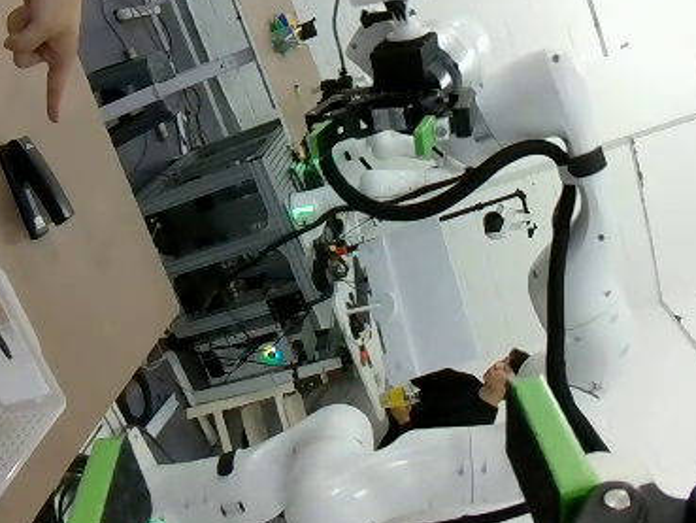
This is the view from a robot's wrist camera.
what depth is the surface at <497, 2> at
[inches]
146.5in.
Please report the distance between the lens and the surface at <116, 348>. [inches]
32.6in.
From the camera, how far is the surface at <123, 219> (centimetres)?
93.1cm.
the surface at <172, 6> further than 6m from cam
No.
